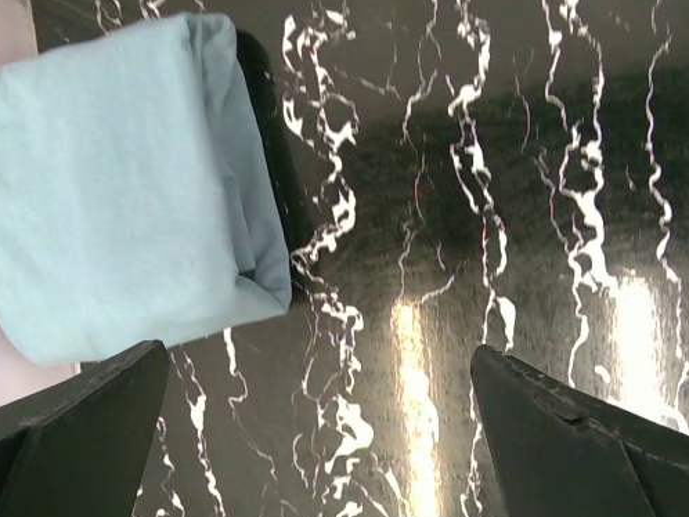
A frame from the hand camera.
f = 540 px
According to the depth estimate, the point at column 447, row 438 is 35.5 cm from the camera.
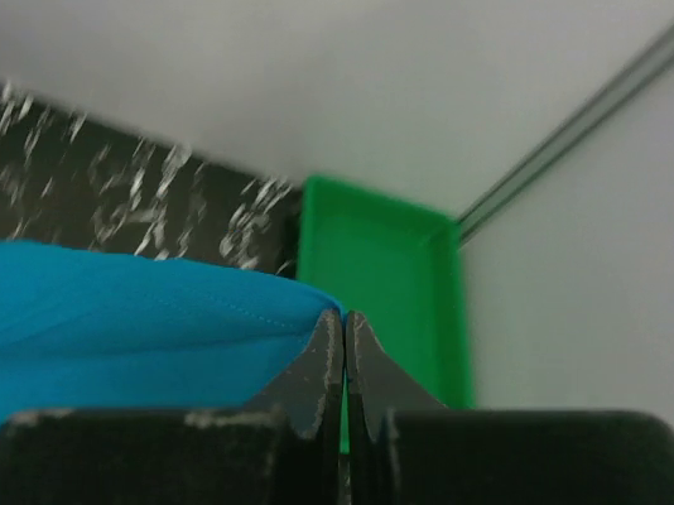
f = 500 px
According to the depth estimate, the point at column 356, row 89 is 60.1 cm from the camera.
